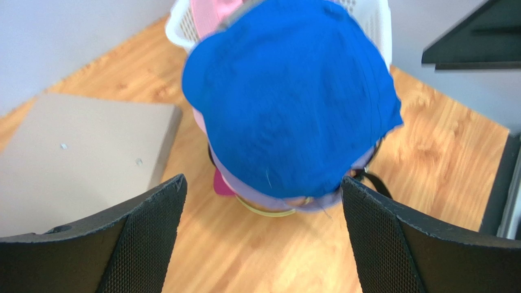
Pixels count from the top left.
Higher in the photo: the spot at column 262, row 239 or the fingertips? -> The fingertips.
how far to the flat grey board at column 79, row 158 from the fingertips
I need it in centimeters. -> 36.4 cm.
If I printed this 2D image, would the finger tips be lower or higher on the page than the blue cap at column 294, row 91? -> Lower.
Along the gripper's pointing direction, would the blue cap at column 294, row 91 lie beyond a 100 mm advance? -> No.
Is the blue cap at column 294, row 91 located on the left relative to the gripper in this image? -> No.
